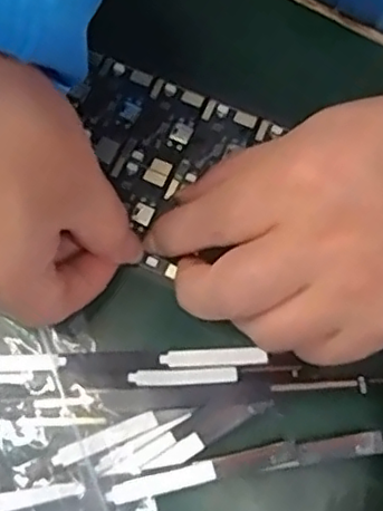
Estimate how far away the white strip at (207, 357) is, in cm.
24.9
